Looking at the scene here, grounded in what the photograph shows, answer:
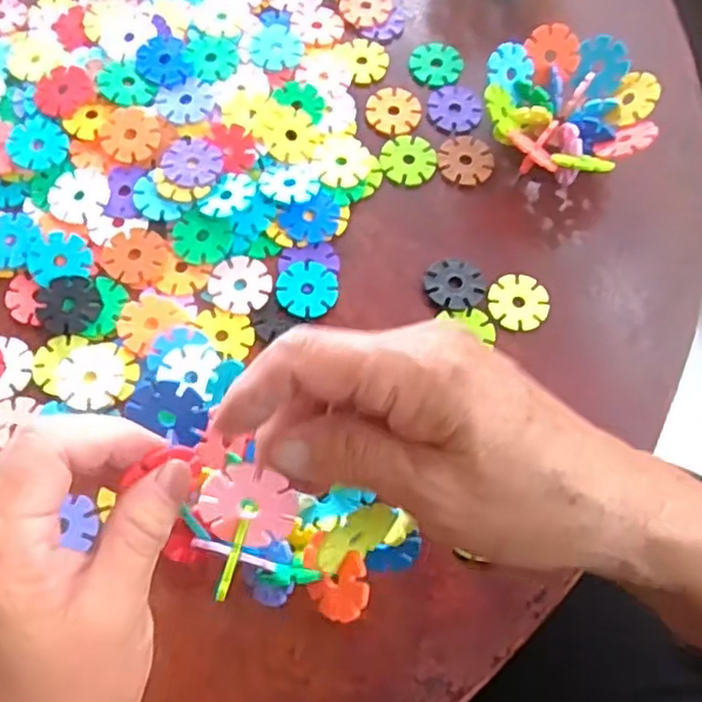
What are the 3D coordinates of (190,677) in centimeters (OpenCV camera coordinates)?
(-6.8, 13.9, 29.9)

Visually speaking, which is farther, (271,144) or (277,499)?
(271,144)

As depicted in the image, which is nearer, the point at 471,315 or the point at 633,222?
the point at 471,315

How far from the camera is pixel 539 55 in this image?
387 mm

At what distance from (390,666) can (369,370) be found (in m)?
0.171

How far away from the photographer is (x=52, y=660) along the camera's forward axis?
0.203 meters

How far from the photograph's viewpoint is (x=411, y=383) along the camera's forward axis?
0.630 feet

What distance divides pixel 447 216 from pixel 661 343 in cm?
13.0

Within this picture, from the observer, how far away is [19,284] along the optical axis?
0.359 meters

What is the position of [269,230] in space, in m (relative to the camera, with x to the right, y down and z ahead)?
(-0.043, -0.064, 0.372)

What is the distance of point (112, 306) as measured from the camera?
0.354 m

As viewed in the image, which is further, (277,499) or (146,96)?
(146,96)

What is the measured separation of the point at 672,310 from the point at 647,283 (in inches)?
0.75

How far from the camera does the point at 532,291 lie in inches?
14.50

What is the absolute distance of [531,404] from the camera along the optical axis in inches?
7.73

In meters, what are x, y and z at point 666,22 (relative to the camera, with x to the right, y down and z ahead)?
(0.198, -0.206, 0.441)

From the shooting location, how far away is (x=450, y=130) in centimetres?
40.3

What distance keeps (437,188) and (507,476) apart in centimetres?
23.8

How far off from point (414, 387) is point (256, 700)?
18.3cm

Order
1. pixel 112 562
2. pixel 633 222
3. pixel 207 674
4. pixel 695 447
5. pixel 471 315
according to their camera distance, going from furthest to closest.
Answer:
pixel 695 447 > pixel 633 222 > pixel 471 315 > pixel 207 674 > pixel 112 562

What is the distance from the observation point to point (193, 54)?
399 millimetres

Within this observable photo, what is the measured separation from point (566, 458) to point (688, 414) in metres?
0.818

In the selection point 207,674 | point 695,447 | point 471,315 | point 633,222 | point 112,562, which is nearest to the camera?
point 112,562
